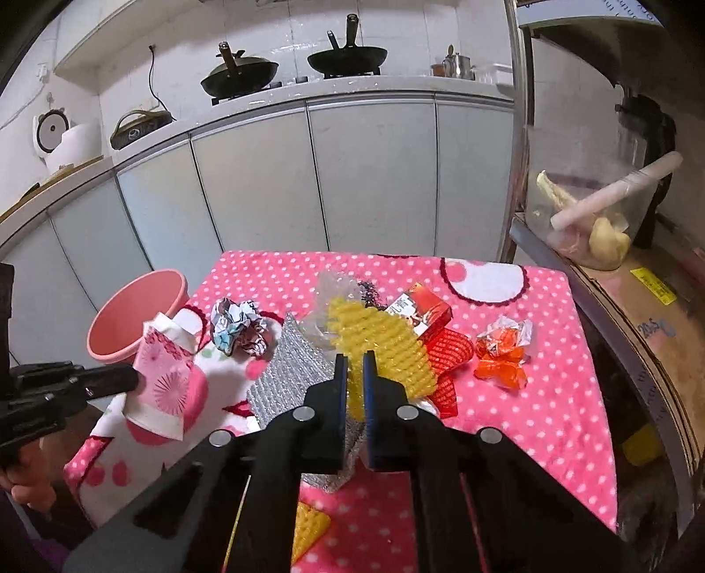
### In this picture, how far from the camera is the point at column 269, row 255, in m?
About 0.390m from the camera.

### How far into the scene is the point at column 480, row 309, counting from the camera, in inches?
Approximately 10.9in.

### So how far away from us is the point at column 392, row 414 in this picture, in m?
Approximately 0.079m.

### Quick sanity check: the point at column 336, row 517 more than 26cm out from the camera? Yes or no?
No

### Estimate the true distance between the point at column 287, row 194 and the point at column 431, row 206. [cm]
~48.9cm

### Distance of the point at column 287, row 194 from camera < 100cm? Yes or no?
Yes

